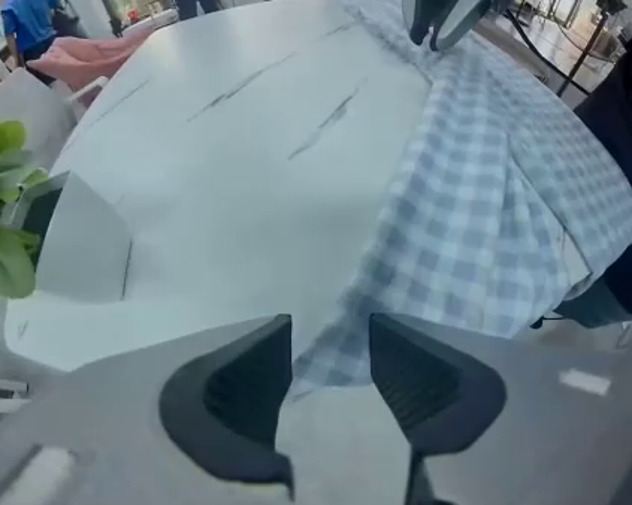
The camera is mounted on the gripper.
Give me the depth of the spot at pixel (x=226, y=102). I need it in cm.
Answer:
19.4 centimetres
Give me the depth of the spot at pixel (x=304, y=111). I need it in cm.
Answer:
18.1 centimetres
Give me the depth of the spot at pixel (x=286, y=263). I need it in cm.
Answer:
13.7 centimetres
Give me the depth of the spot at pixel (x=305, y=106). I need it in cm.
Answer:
18.3 centimetres
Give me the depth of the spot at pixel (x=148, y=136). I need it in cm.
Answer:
18.7 centimetres
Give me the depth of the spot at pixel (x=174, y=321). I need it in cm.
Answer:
12.9 centimetres
